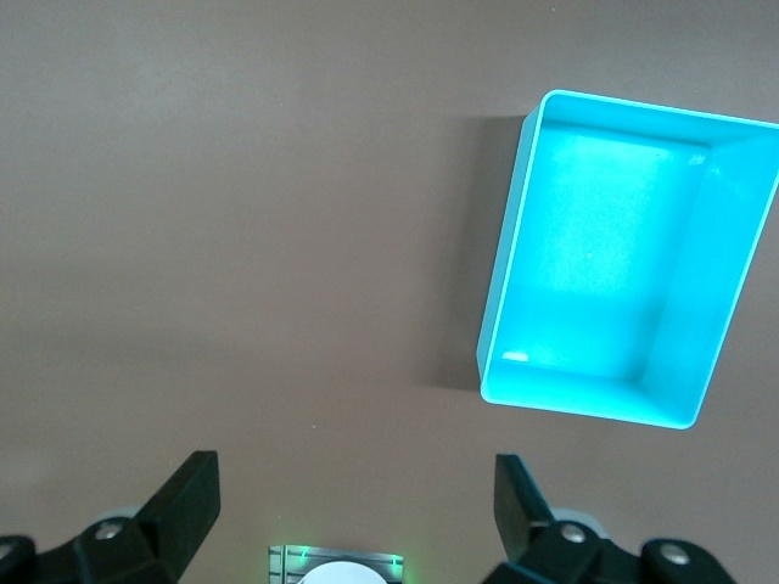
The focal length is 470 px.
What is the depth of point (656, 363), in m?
0.57
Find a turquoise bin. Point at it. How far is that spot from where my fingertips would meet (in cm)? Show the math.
Where the fingertips would meet: at (361, 465), depth ~ 16.4 cm
Turquoise bin: at (637, 207), depth ~ 55.3 cm
Forward = object depth - fingertip depth = 55.3 - 16.4 = 38.9 cm
Right of the fingertips ~ 30.0 cm
Down from the fingertips ~ -16.2 cm
Total distance = sqrt(forward**2 + right**2 + down**2) = sqrt(38.9**2 + 30.0**2 + (-16.2)**2) = 51.7 cm
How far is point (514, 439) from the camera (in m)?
0.64
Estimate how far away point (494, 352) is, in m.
0.60
